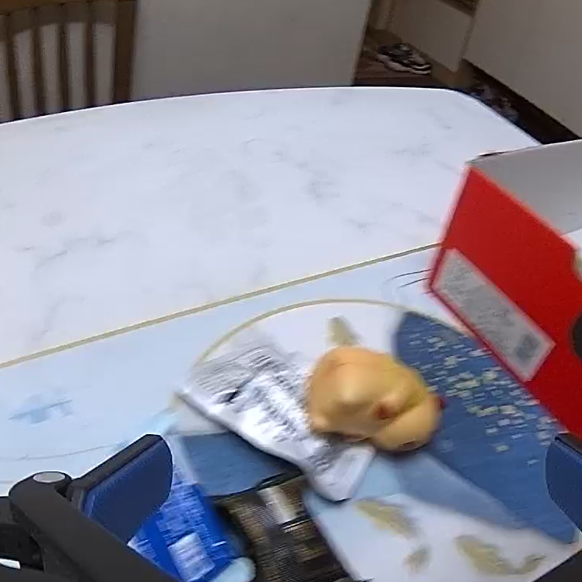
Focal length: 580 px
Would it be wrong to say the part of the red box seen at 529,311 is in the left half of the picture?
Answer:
yes
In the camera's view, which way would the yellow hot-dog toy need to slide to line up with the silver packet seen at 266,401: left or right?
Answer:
left
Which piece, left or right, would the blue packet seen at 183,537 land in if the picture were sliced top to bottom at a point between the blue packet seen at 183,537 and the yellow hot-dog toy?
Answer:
left
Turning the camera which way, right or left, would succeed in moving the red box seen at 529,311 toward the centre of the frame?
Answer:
right
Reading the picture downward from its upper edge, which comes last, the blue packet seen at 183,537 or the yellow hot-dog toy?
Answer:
the blue packet
